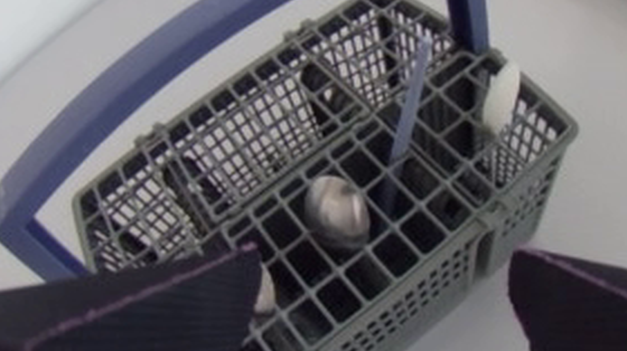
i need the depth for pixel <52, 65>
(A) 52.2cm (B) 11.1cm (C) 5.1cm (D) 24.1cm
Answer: (A) 52.2cm
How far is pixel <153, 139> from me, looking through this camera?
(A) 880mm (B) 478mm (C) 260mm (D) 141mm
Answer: (C) 260mm
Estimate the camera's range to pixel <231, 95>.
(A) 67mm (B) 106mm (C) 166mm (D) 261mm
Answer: (D) 261mm
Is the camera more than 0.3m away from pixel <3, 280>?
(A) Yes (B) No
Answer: (A) Yes
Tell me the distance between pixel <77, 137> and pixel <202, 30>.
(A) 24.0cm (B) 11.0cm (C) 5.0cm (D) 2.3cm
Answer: (C) 5.0cm
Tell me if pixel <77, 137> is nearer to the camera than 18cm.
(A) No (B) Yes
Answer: (B) Yes
